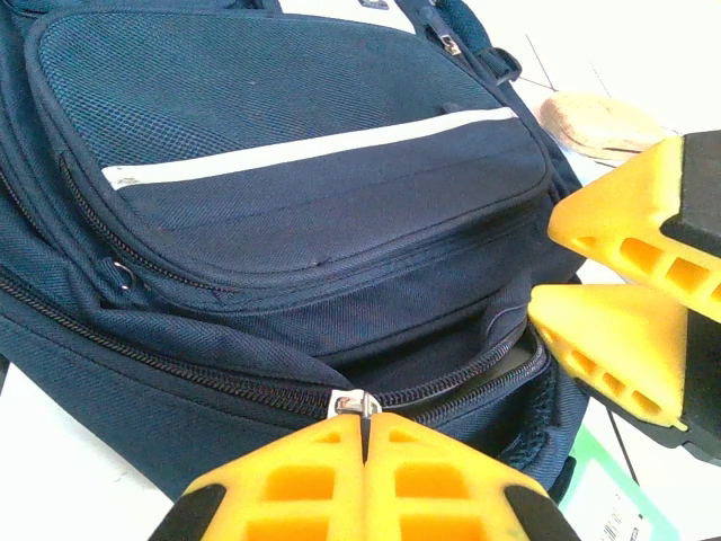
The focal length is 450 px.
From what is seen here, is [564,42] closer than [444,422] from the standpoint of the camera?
No

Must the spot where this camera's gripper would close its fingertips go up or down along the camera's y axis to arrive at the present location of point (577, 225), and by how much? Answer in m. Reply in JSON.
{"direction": "up", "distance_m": 0.048}

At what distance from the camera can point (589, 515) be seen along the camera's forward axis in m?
0.213

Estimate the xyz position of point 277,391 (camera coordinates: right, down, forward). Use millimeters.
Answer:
(-23, 34, 127)

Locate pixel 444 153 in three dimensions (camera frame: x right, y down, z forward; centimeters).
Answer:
(4.0, -5.5, 20.6)

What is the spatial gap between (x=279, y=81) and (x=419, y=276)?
10.5 centimetres

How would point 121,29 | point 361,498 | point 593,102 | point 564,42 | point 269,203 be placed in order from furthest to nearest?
point 564,42, point 593,102, point 121,29, point 269,203, point 361,498

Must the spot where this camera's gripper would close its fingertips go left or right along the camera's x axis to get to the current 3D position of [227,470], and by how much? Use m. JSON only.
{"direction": "left", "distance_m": 0.022}

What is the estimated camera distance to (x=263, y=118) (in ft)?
0.587

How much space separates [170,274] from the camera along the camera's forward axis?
137mm

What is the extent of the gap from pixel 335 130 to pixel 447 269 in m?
0.076

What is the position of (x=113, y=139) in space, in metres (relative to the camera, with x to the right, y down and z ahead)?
(-0.083, -0.046, 0.150)

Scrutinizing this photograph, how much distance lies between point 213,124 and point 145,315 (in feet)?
0.252

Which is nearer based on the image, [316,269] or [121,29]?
[316,269]

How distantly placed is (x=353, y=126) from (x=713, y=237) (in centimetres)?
13.7

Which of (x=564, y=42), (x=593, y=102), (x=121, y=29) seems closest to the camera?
(x=121, y=29)

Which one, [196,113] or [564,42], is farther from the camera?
[564,42]

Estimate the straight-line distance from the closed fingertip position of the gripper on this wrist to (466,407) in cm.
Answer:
5.6

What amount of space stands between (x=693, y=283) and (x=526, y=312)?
0.061 m

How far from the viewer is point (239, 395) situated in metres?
0.127

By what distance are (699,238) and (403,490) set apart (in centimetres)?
9.2

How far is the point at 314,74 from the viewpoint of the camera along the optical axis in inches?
8.08

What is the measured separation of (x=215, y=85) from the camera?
180 millimetres

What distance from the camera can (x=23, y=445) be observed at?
148 mm

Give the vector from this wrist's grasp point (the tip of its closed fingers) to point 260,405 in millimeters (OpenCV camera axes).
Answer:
(-29, 3, 33)

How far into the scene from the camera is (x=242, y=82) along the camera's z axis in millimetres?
187

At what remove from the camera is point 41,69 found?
0.515 ft
